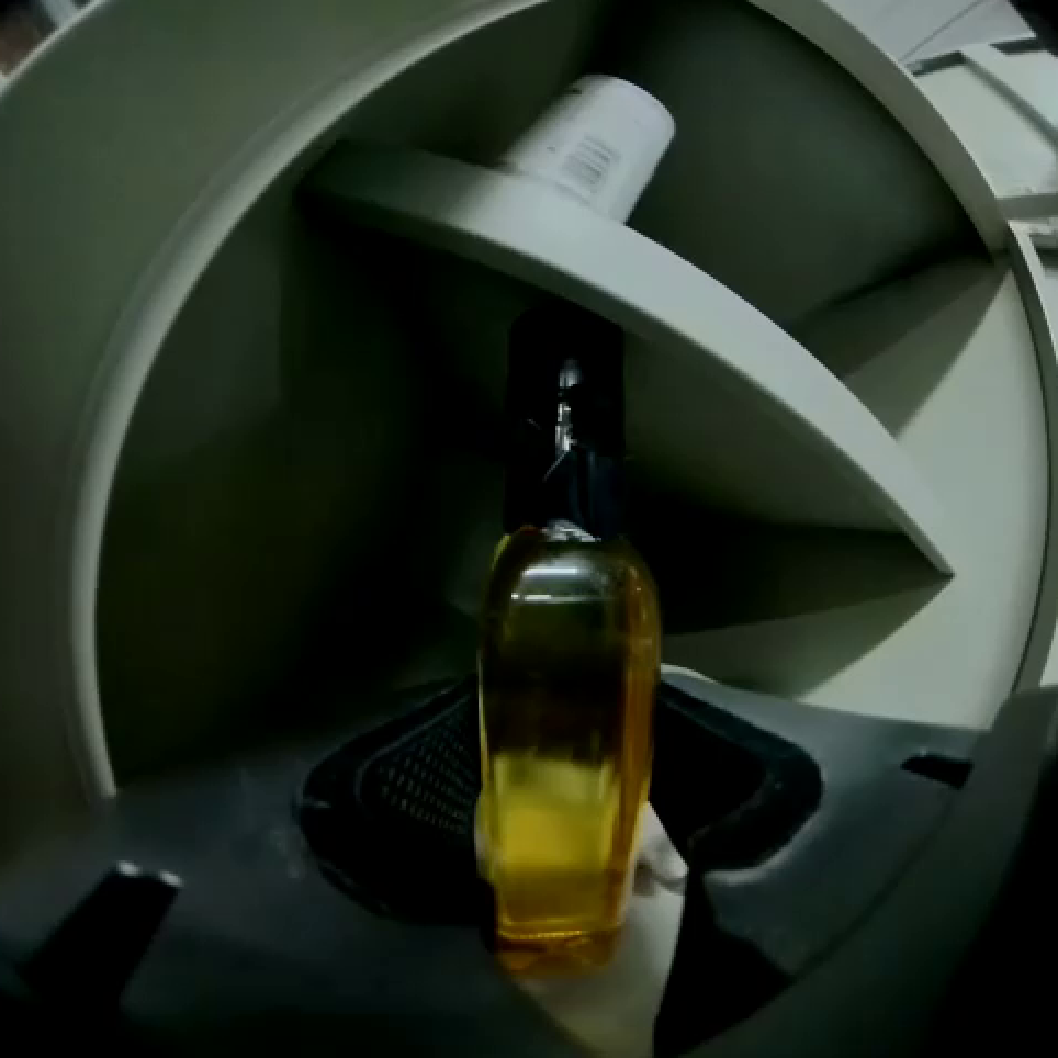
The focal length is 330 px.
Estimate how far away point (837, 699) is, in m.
0.138
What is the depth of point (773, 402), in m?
0.073
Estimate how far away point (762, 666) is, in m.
0.198
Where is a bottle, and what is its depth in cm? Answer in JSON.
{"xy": [569, 644], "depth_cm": 6.9}
